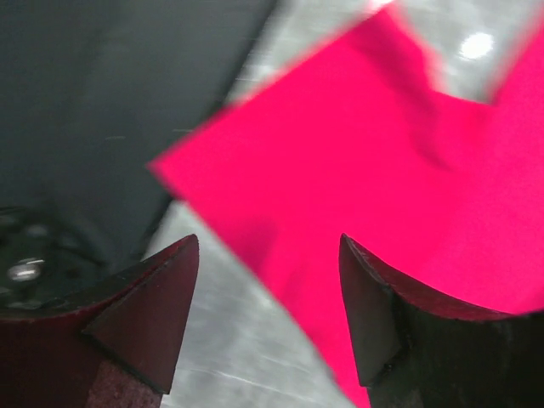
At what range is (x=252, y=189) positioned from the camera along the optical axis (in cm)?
20.3

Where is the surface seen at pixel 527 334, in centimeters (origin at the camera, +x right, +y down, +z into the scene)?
(3.0, 1.6, 4.0)

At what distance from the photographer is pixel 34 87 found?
173 mm

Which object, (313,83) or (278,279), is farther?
(278,279)

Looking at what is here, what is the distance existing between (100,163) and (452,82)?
21.8cm

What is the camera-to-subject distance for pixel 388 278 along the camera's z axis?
9.5cm

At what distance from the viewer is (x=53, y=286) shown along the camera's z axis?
7.64 inches

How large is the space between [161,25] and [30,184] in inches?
4.44

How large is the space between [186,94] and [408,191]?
0.492ft

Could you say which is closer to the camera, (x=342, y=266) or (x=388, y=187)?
(x=342, y=266)

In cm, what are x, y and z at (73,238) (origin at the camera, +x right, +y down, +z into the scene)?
(-12.0, 2.1, 19.4)

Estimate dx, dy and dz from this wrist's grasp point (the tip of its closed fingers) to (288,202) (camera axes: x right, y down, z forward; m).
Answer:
(0.012, -0.018, 0.060)

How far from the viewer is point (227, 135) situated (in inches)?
7.57

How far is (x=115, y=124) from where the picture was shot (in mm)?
183

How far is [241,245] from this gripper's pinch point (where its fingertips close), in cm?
6.6

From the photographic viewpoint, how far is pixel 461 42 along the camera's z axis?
0.667ft

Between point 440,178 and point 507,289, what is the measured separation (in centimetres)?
11.2

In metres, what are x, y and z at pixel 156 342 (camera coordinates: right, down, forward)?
(-0.036, 0.042, 0.099)

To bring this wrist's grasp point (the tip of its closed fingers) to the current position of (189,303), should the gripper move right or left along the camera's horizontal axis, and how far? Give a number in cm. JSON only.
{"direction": "left", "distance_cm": 3.0}

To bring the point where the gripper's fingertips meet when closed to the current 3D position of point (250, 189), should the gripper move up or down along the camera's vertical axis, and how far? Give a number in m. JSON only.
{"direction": "up", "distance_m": 0.026}

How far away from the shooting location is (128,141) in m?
0.19

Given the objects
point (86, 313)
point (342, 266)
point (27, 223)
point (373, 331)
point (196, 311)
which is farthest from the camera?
point (196, 311)

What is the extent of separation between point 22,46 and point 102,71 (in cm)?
3.9

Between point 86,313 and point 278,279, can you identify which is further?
point 278,279

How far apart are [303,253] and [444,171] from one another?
10.6 centimetres

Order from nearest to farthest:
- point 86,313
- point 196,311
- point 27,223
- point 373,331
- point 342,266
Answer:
1. point 86,313
2. point 373,331
3. point 342,266
4. point 27,223
5. point 196,311

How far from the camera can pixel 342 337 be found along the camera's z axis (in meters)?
0.24
